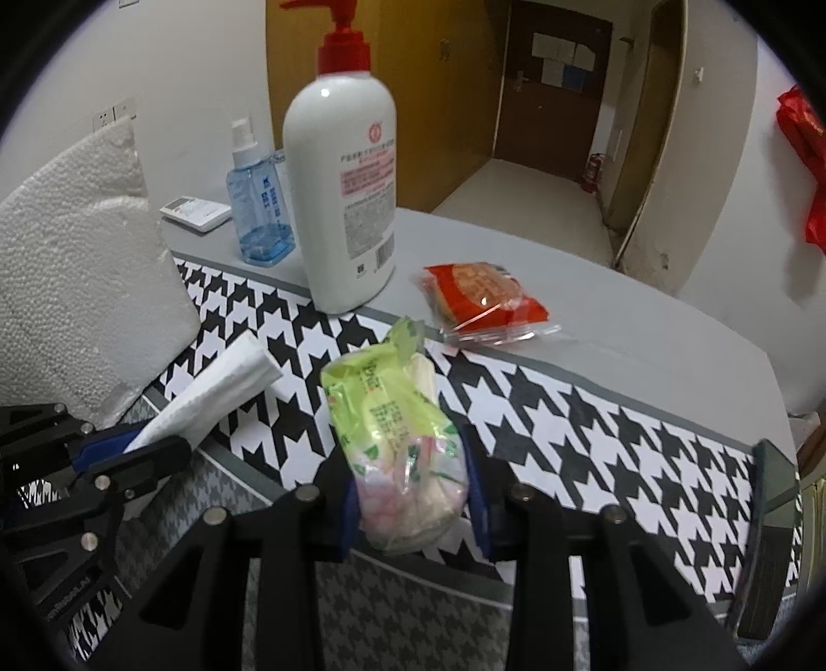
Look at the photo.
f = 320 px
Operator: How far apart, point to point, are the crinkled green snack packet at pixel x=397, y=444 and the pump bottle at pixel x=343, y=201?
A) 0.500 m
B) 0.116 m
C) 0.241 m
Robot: B) 0.116 m
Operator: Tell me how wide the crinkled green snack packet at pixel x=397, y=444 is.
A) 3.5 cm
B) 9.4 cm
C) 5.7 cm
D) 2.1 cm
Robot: A) 3.5 cm
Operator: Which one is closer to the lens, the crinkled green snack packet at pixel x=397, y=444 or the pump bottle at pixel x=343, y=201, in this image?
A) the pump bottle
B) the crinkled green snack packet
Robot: B) the crinkled green snack packet
